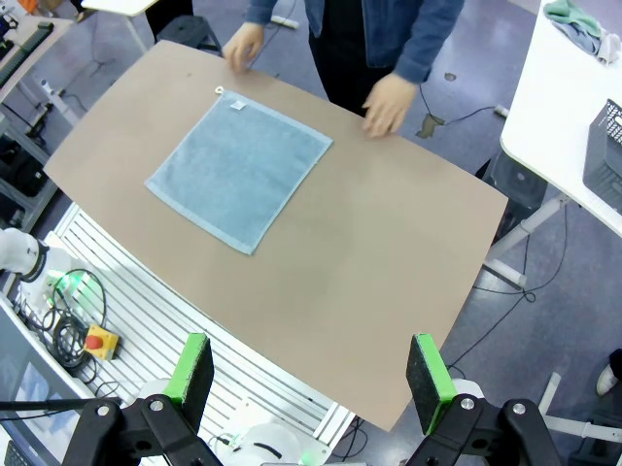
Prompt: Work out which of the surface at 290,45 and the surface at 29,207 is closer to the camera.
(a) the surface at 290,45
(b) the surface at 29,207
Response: b

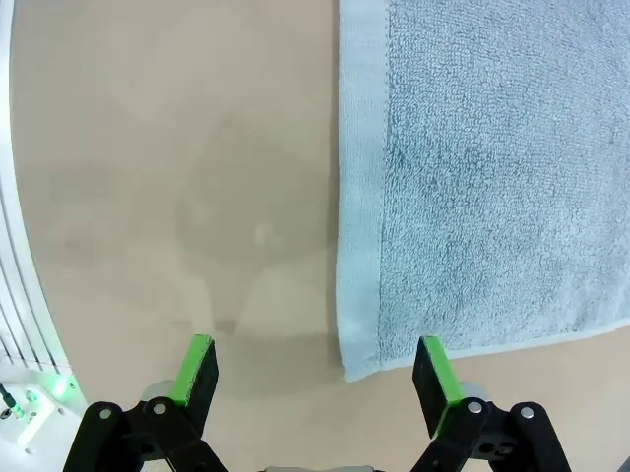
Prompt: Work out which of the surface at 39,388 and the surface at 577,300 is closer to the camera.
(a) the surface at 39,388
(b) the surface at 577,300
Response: b

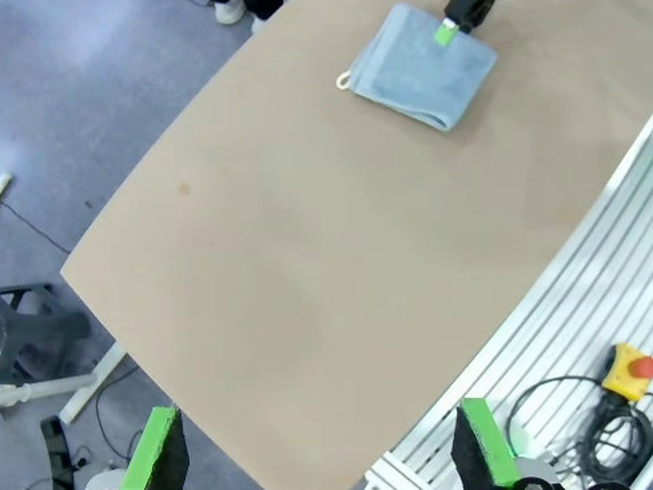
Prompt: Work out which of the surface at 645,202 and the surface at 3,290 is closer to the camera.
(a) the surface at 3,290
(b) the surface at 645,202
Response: b

